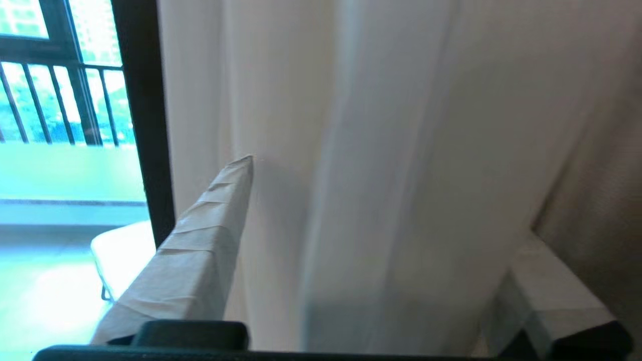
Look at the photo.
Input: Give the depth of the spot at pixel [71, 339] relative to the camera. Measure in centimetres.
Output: 144.6 centimetres
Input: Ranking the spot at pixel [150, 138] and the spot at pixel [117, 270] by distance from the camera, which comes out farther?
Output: the spot at pixel [117, 270]
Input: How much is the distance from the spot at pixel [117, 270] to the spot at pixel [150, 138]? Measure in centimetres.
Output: 122.0 centimetres
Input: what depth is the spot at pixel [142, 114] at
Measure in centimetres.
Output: 38.0 centimetres
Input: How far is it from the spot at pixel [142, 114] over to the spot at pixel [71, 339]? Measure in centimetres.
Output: 161.5 centimetres
